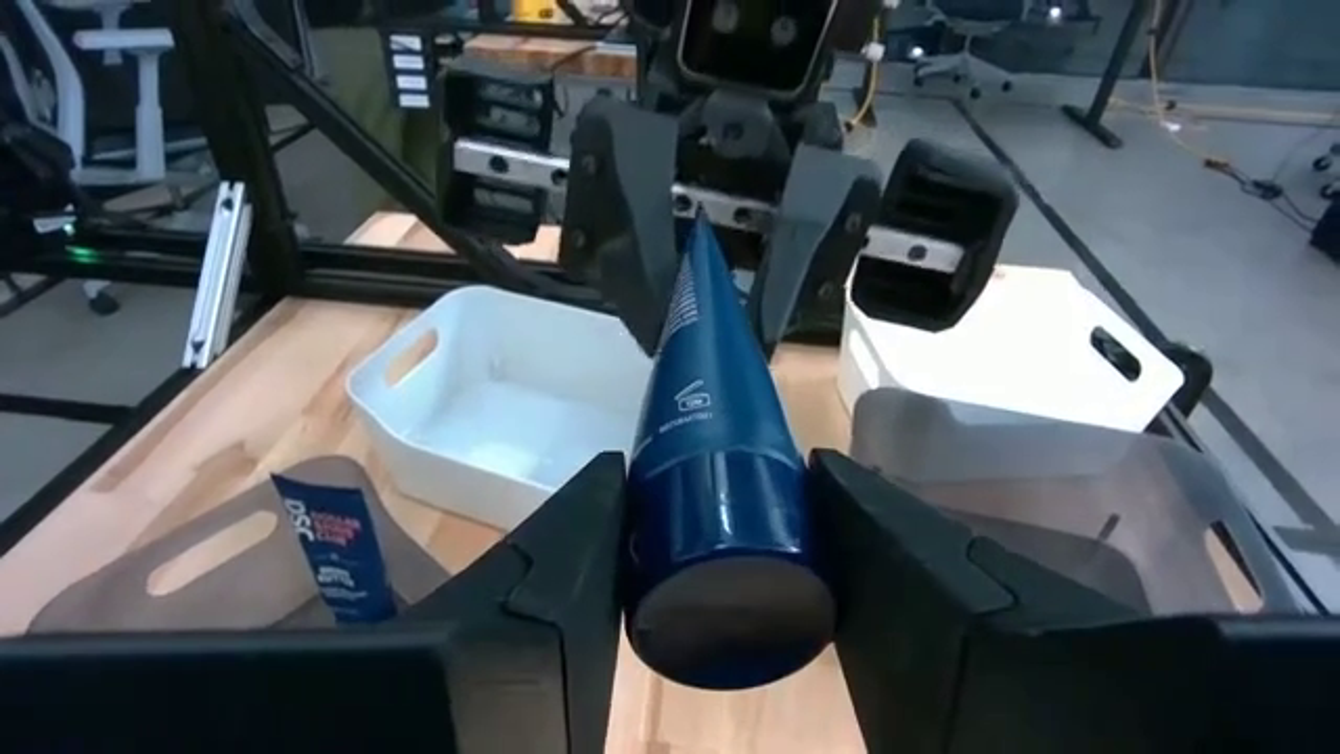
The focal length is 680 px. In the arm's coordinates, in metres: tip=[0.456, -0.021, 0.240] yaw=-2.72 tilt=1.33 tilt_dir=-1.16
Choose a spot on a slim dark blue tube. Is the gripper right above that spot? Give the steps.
Slim dark blue tube: at (727, 608)
Spot straight below the gripper: (732, 487)
Error right in the image ~ -0.003 m
Error up in the image ~ -0.026 m
Image right, in the arm's axes = (cos(yaw), sin(yaw)) = (cos(-2.72), sin(-2.72)) = (-0.912, -0.409)
Image up, in the arm's axes = (-sin(yaw), cos(yaw)) = (0.409, -0.912)
Move = error right * image right + error up * image up = -0.003 * (-0.912, -0.409) + (-0.026) * (0.409, -0.912) = (-0.008, 0.025) m
Target = tip + move = (0.456, -0.021) + (-0.008, 0.025) = (0.448, 0.004) m
Length of the move = sqrt((-0.008)**2 + 0.025**2) = 0.026 m
Lined up (within 0.02 m)? 0.026 >= 0.02, so no
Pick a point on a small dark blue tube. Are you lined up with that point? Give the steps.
Small dark blue tube: at (327, 509)
Spot straight below the gripper: (732, 487)
Error right in the image ~ -0.160 m
Error up in the image ~ 0.135 m (measured parallel to the ground, though from here the point appears below the landing spot)
Image right, in the arm's axes = (cos(yaw), sin(yaw)) = (cos(-2.72), sin(-2.72)) = (-0.912, -0.409)
Image up, in the arm's axes = (-sin(yaw), cos(yaw)) = (0.409, -0.912)
Move = error right * image right + error up * image up = -0.160 * (-0.912, -0.409) + 0.135 * (0.409, -0.912) = (0.201, -0.058) m
Target = tip + move = (0.456, -0.021) + (0.201, -0.058) = (0.657, -0.079) m
Length of the move = sqrt(0.201**2 + (-0.058)**2) = 0.209 m
Lined up (within 0.02 m)? 0.209 >= 0.02, so no
